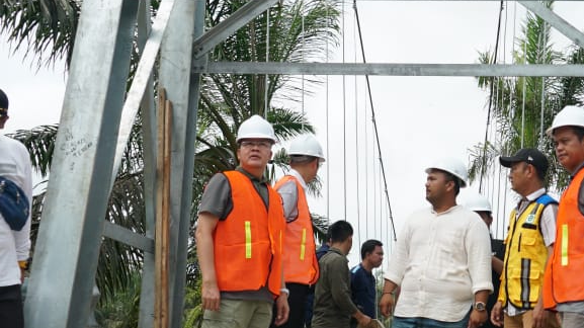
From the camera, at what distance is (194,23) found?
5.71m

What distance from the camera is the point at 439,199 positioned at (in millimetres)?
5714

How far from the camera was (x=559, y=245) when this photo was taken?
4751 mm

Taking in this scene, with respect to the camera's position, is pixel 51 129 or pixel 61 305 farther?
pixel 51 129

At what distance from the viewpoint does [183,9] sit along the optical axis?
18.5ft

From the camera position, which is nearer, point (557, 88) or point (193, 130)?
point (193, 130)

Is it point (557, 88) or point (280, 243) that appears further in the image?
point (557, 88)

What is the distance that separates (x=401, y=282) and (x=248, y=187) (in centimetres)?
111

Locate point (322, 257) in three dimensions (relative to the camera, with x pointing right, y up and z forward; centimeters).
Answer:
(23, -71, 751)

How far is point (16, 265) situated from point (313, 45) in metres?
12.4

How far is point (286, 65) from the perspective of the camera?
18.9 ft

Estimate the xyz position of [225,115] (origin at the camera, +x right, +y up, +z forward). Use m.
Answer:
(-1.09, 0.79, 16.24)

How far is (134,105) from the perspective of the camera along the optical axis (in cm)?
440

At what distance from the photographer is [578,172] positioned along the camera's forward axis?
4.88 meters

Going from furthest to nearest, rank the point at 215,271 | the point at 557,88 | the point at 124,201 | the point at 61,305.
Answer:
the point at 557,88, the point at 124,201, the point at 215,271, the point at 61,305

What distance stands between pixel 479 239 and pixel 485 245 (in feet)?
0.16

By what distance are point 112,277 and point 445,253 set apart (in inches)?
292

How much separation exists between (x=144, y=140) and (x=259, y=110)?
9.99m

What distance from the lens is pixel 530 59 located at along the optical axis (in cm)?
1996

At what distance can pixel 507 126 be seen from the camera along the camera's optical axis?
22.6m

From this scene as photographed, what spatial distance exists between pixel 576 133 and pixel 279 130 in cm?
1279

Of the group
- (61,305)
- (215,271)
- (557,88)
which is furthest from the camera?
(557,88)

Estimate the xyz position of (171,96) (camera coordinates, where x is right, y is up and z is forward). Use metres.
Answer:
(-0.67, 0.38, 5.55)
